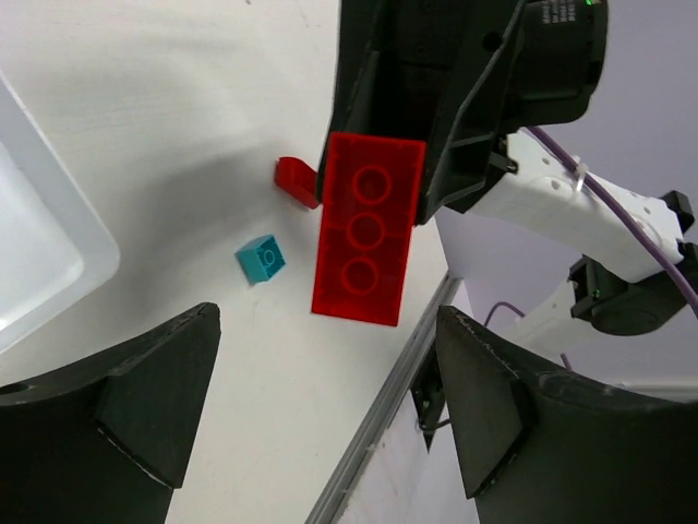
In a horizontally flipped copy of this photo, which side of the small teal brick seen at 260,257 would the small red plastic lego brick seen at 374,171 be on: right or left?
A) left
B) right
A)
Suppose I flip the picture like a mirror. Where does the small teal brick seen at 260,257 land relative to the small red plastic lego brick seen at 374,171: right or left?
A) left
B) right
B)
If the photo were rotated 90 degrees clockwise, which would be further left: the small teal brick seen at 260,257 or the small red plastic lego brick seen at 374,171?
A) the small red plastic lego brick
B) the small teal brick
B)
